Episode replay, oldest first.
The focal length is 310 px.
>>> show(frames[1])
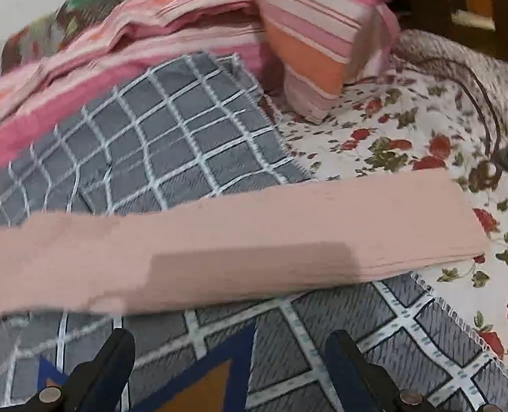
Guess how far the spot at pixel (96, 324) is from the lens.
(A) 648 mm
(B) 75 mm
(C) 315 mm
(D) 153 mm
(D) 153 mm

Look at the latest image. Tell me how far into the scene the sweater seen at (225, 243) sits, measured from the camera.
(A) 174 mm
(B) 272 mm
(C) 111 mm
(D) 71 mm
(A) 174 mm

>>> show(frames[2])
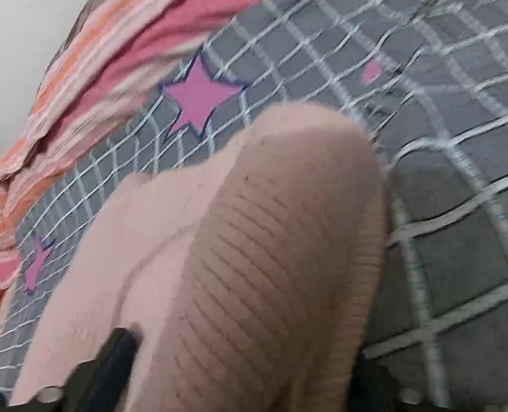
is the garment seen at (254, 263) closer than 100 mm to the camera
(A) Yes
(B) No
(A) Yes

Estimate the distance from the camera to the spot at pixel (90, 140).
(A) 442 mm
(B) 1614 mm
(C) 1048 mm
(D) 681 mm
(A) 442 mm

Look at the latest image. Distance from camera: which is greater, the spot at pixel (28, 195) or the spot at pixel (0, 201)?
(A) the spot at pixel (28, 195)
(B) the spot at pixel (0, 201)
(B) the spot at pixel (0, 201)

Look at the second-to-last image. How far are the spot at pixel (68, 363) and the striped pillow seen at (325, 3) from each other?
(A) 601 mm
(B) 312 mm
(B) 312 mm

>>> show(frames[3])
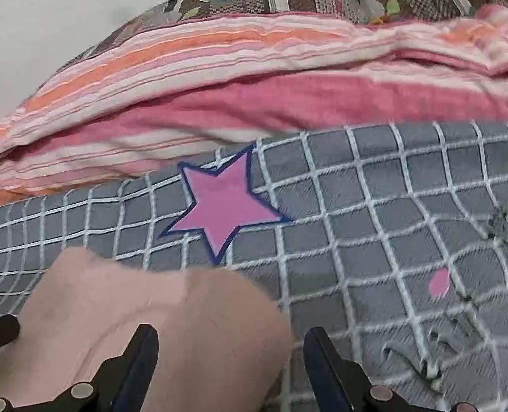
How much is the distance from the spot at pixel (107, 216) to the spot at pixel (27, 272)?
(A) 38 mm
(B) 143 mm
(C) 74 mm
(B) 143 mm

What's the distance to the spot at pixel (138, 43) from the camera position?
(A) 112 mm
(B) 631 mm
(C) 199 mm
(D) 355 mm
(D) 355 mm

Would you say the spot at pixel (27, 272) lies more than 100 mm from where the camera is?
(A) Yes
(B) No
(A) Yes

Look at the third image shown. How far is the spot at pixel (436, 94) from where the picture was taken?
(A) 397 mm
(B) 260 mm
(B) 260 mm

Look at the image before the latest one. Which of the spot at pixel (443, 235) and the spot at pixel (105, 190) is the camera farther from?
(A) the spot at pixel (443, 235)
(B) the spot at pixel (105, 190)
(B) the spot at pixel (105, 190)

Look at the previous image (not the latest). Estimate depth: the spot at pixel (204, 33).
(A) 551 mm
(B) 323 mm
(B) 323 mm

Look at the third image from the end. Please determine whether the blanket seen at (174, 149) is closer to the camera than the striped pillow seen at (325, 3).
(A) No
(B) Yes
(A) No

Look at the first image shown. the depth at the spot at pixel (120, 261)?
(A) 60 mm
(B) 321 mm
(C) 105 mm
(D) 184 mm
(D) 184 mm

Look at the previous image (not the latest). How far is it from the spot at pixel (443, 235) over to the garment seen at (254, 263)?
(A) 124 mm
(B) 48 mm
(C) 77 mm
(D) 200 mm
(C) 77 mm

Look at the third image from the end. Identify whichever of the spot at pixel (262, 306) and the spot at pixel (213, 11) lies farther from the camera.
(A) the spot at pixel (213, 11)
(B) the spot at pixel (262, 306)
(A) the spot at pixel (213, 11)

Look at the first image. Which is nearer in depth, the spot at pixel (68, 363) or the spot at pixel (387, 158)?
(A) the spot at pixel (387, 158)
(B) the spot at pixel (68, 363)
(B) the spot at pixel (68, 363)

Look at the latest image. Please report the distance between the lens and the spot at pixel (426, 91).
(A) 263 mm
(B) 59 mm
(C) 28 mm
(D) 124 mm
(A) 263 mm

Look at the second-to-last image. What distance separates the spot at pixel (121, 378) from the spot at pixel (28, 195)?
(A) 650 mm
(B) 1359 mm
(A) 650 mm

